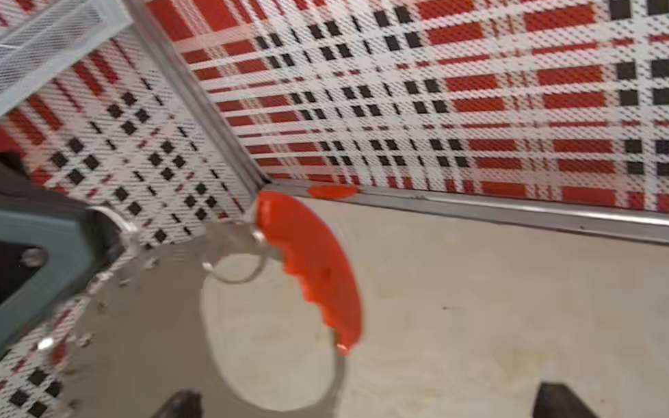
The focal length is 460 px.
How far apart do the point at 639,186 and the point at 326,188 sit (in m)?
0.50

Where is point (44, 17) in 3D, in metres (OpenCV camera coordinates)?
(-0.411, -0.258, 0.664)

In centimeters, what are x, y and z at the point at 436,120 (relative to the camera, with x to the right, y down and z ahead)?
(14.5, -11.9, 63.1)

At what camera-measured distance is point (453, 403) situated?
48.6 centimetres

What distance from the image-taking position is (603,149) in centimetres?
52.6

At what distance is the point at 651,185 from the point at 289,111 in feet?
1.77

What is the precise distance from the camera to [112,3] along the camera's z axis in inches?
25.68

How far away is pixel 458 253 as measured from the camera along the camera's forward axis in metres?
0.61

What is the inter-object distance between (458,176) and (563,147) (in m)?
0.17

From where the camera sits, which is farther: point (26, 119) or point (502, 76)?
point (26, 119)

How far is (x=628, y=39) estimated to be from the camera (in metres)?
0.41

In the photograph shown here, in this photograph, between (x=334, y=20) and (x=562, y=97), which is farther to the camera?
(x=334, y=20)

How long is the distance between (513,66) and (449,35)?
0.08 meters

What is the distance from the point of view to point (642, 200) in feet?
1.79

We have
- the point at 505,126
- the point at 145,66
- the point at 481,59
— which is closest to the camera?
the point at 481,59

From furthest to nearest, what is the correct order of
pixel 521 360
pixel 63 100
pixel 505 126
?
pixel 63 100 → pixel 505 126 → pixel 521 360

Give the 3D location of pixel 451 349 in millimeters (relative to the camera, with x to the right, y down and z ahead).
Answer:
(134, 146, 525)

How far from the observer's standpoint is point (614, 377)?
1.409 feet

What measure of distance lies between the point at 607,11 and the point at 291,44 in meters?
0.41

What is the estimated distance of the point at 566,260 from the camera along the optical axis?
528 mm

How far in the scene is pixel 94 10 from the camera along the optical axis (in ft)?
2.17

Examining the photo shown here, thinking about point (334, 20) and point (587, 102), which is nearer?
point (587, 102)

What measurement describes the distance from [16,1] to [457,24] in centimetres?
62.1
